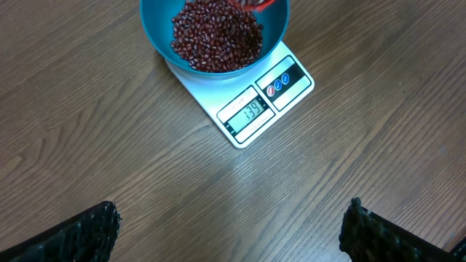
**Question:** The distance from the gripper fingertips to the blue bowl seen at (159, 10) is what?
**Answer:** 28.6 centimetres

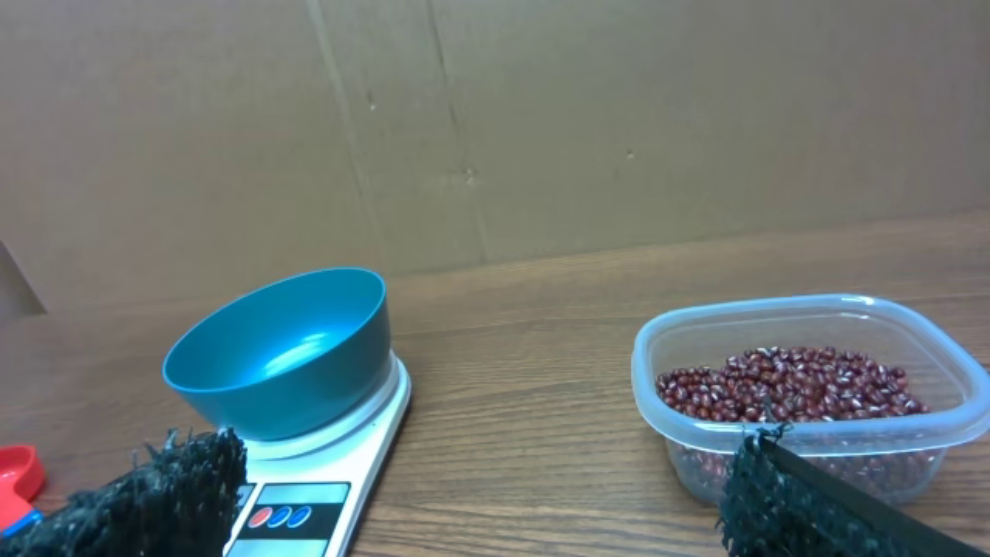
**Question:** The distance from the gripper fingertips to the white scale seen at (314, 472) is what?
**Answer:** 29.1 centimetres

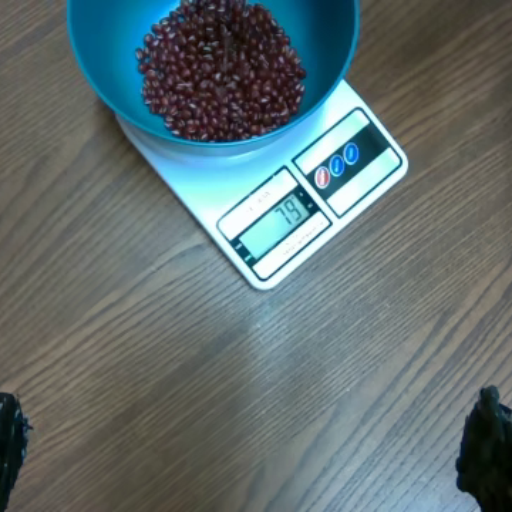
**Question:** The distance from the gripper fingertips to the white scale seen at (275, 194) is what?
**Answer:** 25.4 centimetres

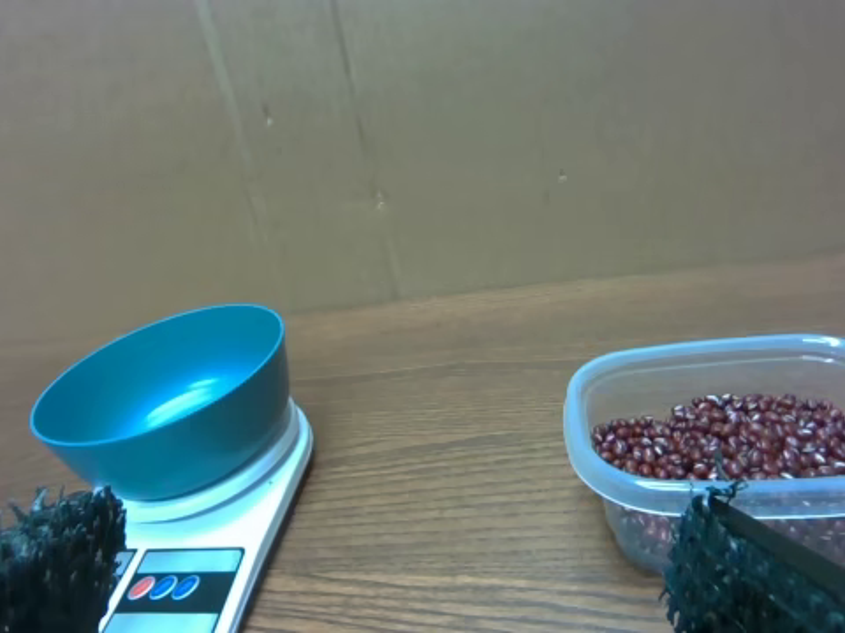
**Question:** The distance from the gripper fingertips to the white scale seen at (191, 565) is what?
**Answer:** 28.2 centimetres

